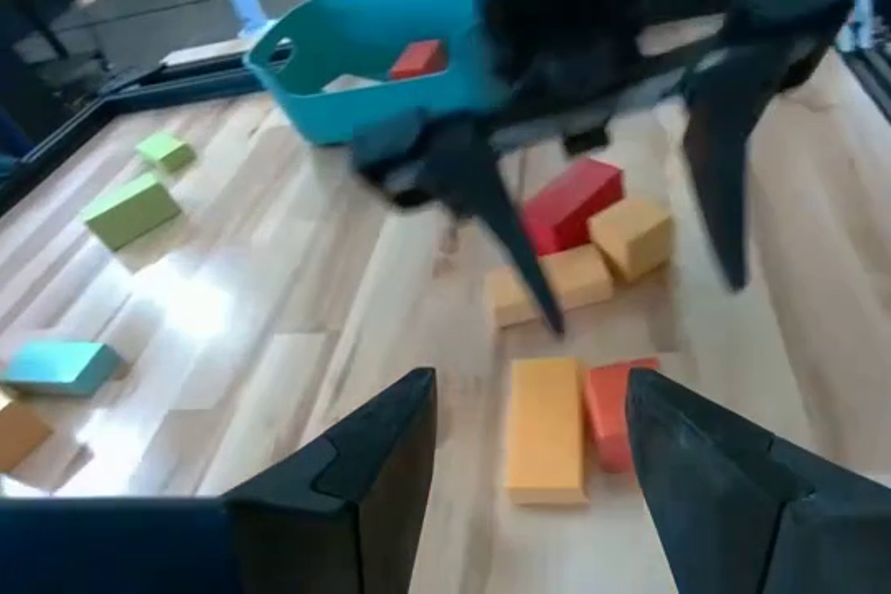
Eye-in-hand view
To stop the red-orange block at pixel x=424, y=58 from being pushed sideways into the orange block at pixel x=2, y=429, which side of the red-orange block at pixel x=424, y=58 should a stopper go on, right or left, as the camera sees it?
left
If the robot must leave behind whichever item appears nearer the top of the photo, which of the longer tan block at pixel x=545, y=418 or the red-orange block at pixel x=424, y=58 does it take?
the longer tan block
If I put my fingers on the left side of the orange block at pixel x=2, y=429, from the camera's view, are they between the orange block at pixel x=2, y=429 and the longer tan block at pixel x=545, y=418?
no
